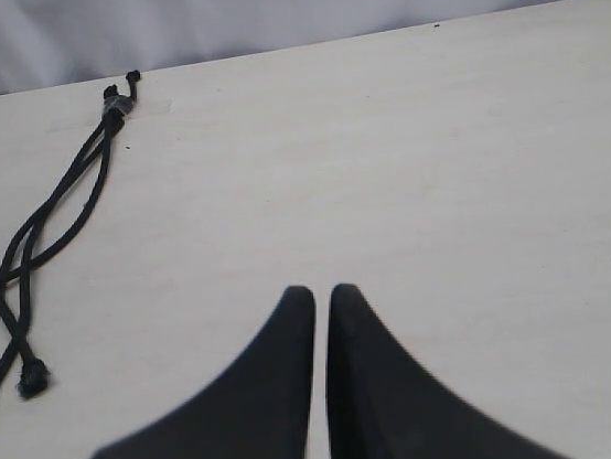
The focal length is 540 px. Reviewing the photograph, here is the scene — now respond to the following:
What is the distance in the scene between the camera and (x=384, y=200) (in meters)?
0.427

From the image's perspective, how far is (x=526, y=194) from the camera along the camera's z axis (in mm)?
404

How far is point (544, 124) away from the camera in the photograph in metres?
0.470

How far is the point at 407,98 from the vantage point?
54.1 cm

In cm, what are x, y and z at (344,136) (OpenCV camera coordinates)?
(3.7, -8.8, 50.7)

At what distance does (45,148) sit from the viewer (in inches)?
23.05

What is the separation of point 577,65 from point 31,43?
0.639 m

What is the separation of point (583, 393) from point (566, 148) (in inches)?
8.83

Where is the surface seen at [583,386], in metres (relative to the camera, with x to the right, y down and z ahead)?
(0.143, 0.081, 0.288)

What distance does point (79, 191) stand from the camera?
50.8cm

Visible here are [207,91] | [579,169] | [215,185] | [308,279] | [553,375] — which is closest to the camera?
[553,375]

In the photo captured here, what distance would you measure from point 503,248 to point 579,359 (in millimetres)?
90

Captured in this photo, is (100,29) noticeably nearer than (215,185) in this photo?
No

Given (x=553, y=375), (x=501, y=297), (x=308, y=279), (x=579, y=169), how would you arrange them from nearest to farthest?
(x=553, y=375) < (x=501, y=297) < (x=308, y=279) < (x=579, y=169)

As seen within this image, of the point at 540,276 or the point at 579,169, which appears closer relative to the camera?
the point at 540,276

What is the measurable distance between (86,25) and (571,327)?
63.4 centimetres

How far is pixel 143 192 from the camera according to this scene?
1.609 ft

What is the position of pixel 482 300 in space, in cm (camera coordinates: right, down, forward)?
(10.9, 4.3, 33.9)

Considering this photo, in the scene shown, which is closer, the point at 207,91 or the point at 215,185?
the point at 215,185

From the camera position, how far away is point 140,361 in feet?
1.141

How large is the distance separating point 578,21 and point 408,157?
319mm

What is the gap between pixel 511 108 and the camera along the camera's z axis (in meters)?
0.497

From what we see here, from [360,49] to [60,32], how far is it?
0.376 metres
